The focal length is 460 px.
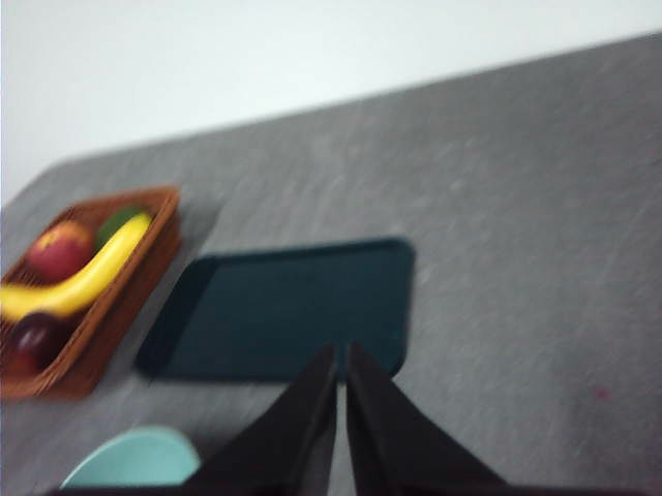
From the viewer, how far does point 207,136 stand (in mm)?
818

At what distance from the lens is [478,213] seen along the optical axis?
1.534 feet

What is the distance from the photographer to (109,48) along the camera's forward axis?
77.3cm

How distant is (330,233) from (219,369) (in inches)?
7.35

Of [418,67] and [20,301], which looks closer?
[20,301]

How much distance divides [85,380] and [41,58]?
2.116 feet

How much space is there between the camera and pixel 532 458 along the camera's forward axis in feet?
0.965

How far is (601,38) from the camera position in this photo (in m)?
0.628

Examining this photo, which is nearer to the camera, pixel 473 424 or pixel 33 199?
pixel 473 424

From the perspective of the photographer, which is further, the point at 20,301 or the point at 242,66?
the point at 242,66

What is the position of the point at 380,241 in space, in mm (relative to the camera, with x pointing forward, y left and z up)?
(473, -42, 5)

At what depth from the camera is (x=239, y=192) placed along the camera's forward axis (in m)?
0.643

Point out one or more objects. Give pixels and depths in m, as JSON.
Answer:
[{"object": "brown wicker basket", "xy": [92, 345], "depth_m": 0.446}, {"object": "dark tray", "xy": [280, 309], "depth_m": 0.452}, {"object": "teal bowl", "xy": [138, 458], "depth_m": 0.346}, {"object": "dark maroon plum", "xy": [34, 337], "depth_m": 0.438}]

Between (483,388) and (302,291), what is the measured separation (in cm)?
19.5

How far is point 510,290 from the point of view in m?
0.390

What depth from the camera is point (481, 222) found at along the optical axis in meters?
0.457

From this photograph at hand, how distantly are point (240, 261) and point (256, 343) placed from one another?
0.125 metres

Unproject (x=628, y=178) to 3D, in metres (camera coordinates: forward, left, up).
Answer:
(0.439, -0.271, 0.064)
